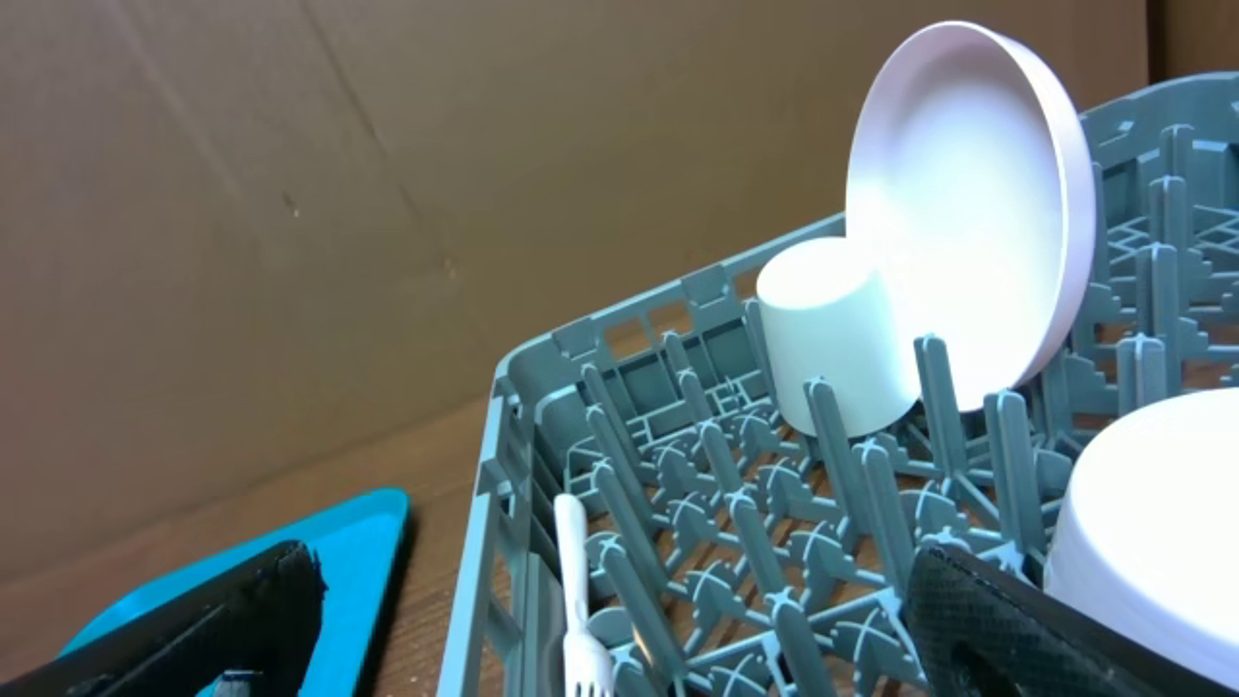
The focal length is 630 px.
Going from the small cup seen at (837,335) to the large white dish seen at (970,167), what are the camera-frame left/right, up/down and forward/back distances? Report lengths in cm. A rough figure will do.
Right by 7cm, up by 8cm, forward by 1cm.
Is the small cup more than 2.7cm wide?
Yes.
